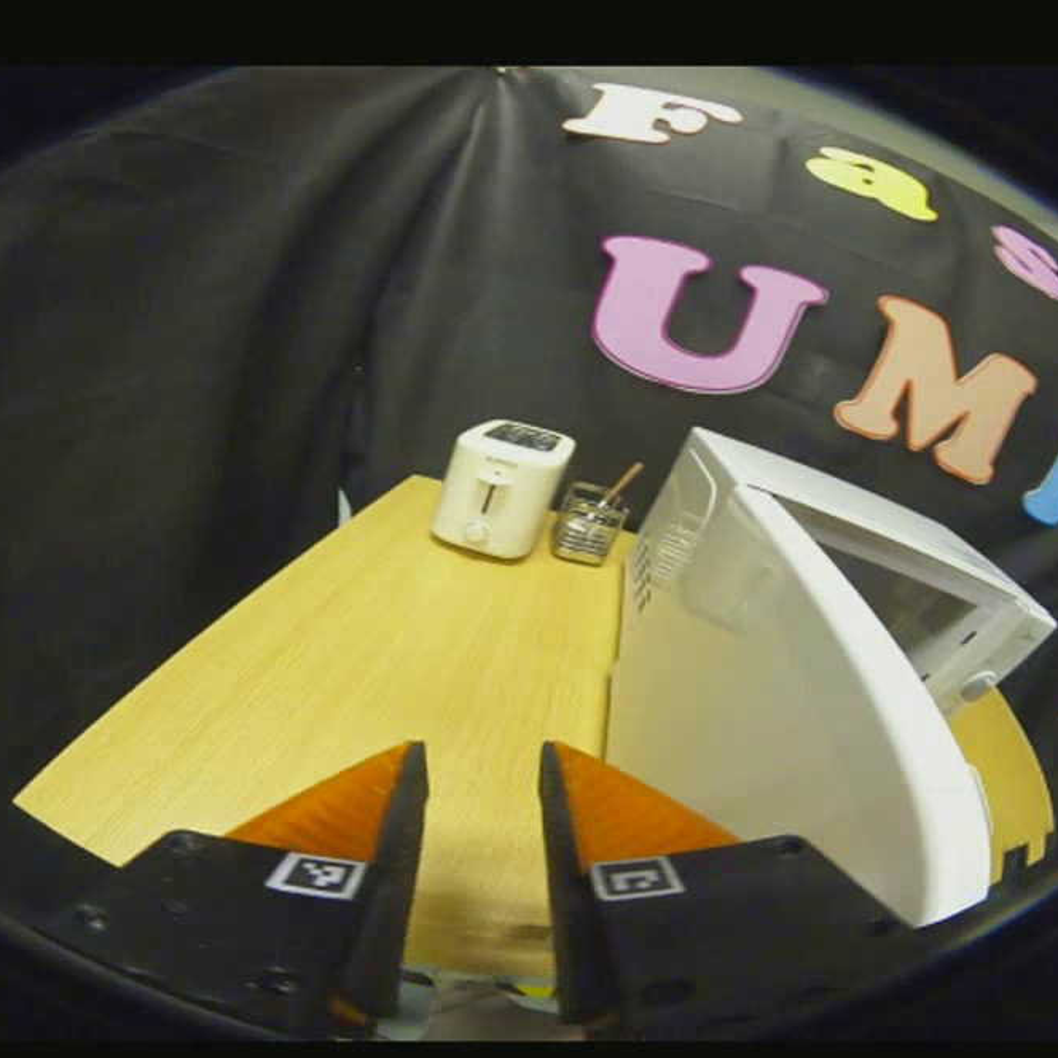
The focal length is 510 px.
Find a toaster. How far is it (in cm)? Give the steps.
Position in the image: (501, 488)
Endpoints: (446, 469), (550, 504)
Span in pixels = sqrt((550 - 446)^2 + (504 - 469)^2) = 110 px
True span ≈ 12.8 cm
Depth = focal length * true span / span in pixels = 510 * 12.8 / 110 = 59.3 cm
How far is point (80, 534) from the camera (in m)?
0.378
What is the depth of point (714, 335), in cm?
60.1
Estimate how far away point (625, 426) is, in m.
0.719
